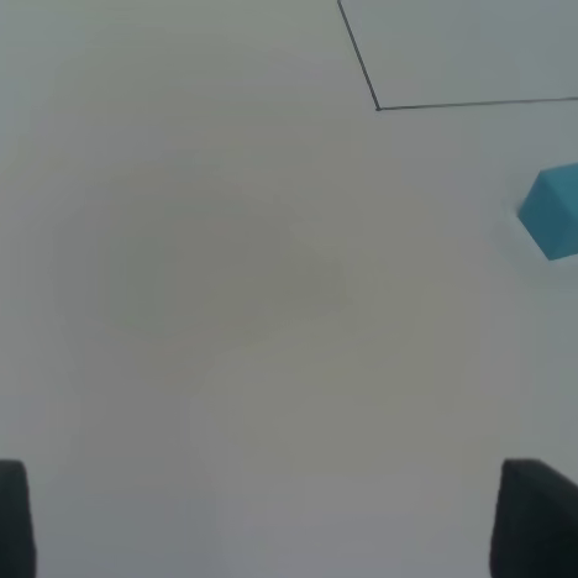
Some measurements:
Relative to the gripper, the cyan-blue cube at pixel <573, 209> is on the right.
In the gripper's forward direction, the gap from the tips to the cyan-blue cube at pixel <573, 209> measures 12.6 inches.
